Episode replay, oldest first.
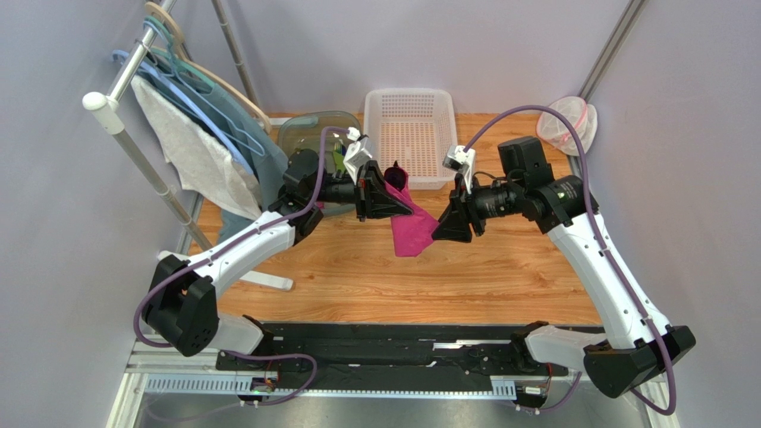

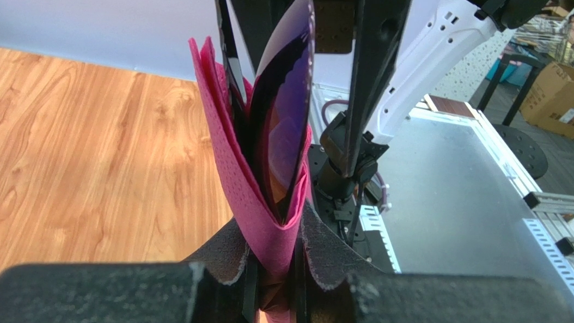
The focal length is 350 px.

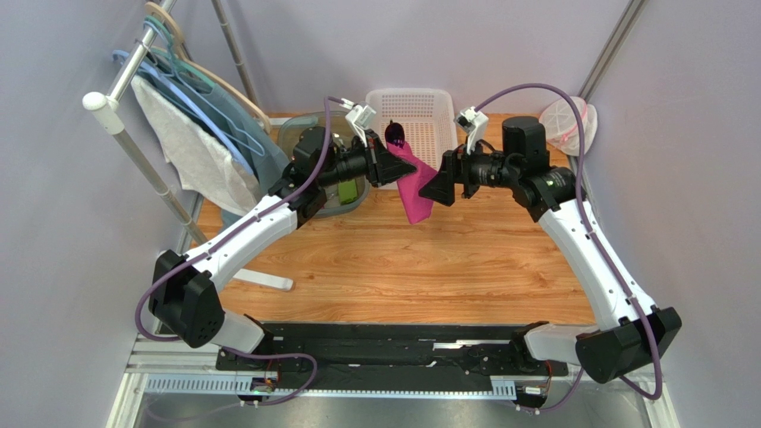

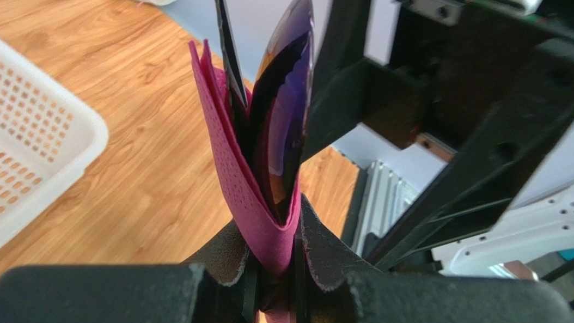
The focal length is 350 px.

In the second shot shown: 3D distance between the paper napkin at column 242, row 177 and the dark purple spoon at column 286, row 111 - 0.020 m
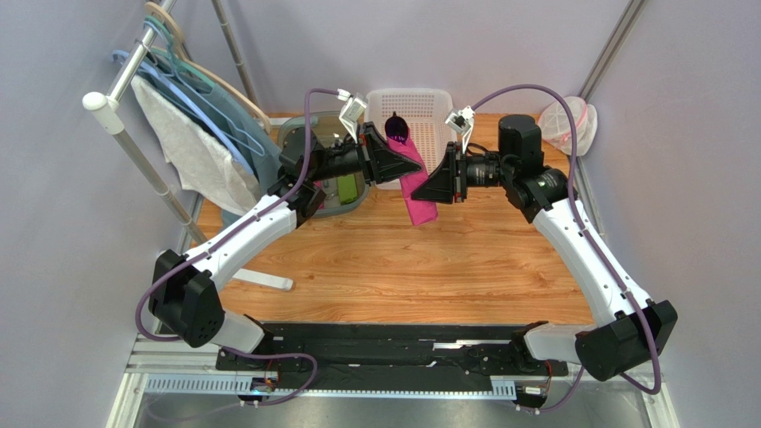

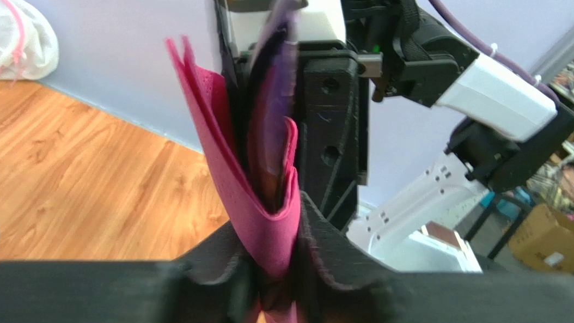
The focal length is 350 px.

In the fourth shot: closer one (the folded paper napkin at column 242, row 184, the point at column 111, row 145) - The folded paper napkin at column 242, row 184
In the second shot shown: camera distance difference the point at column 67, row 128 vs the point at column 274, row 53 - 0.433 m
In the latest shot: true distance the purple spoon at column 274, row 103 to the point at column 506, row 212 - 4.061 m
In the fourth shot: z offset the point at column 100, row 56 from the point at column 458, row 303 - 0.512 m
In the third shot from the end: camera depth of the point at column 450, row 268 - 0.470 m
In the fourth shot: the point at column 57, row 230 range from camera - 0.388 m
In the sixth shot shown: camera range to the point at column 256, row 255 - 0.088 m
